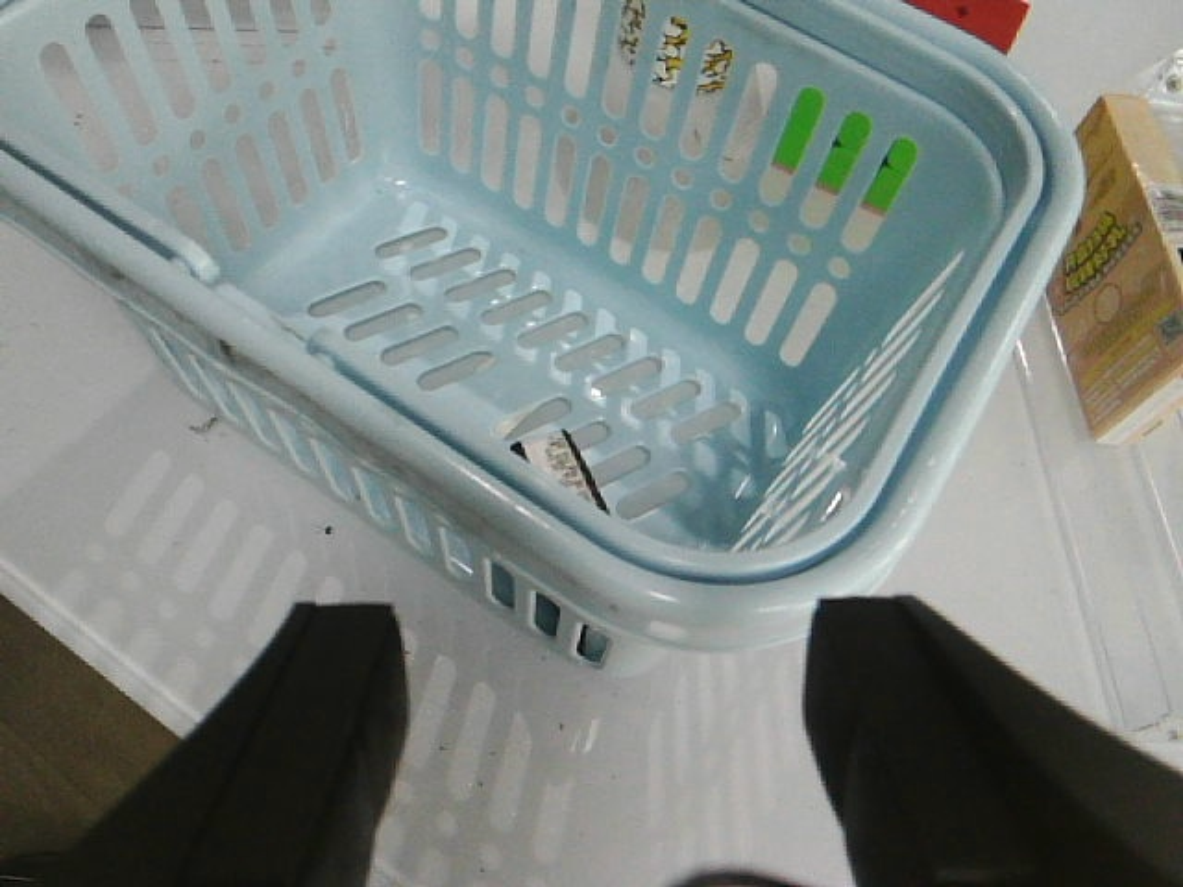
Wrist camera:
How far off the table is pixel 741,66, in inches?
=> 6.0 inches
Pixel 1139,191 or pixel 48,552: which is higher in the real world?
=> pixel 1139,191
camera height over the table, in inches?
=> 14.6 inches
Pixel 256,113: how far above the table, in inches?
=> 3.4 inches
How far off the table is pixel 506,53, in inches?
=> 4.1 inches
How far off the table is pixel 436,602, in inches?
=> 0.0 inches
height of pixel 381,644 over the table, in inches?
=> 10.5 inches
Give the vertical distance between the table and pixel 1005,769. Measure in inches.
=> 11.4 inches
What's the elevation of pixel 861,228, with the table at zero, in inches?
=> 4.5 inches
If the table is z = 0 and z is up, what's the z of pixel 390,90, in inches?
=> 2.4 inches
